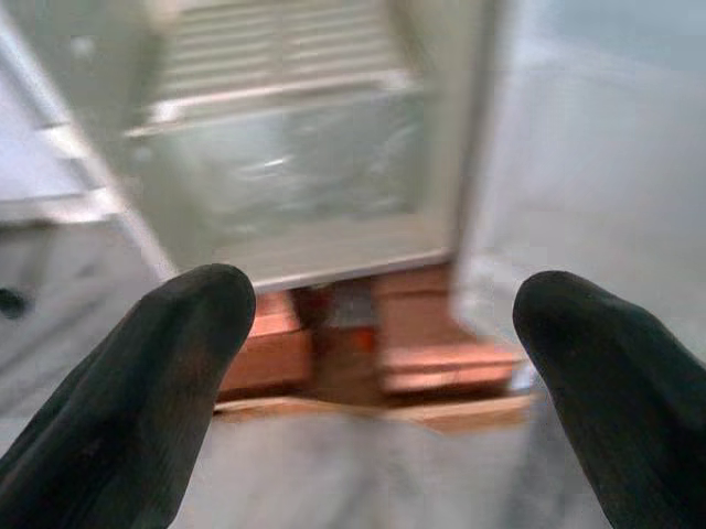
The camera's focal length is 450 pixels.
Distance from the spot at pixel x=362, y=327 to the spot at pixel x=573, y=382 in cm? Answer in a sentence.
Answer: Measured in 3D, the distance from the spot at pixel x=573, y=382 to the spot at pixel x=362, y=327 is 78.0 centimeters.
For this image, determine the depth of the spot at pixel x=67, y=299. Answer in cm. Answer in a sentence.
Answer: The distance from the camera to the spot at pixel x=67, y=299 is 93.6 centimeters.
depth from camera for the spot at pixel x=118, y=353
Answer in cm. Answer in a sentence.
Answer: The range from the camera to the spot at pixel x=118, y=353 is 6.4 centimeters.
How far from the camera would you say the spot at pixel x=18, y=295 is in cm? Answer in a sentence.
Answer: Measured from the camera, the spot at pixel x=18, y=295 is 88.3 centimeters away.
